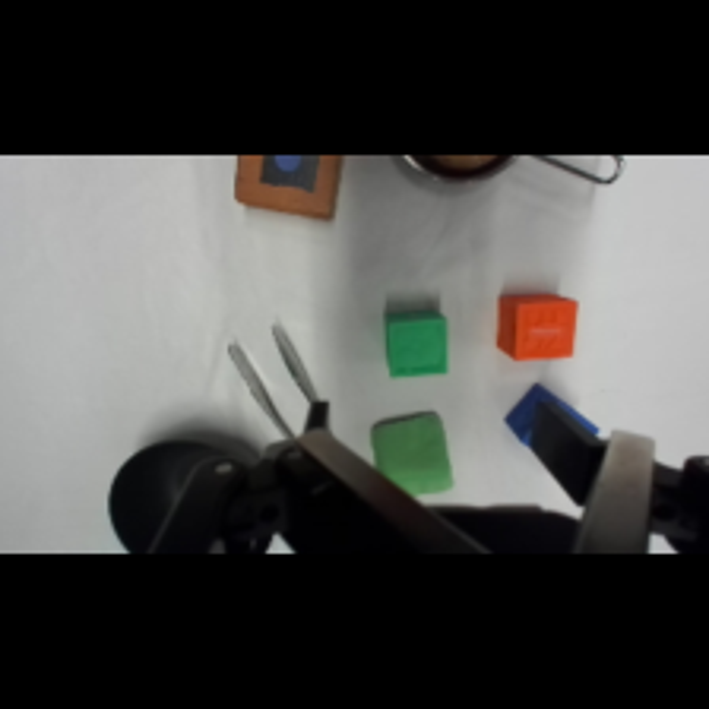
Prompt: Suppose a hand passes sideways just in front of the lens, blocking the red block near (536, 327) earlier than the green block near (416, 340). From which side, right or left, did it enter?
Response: right

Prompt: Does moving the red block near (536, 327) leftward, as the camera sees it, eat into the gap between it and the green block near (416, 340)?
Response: yes

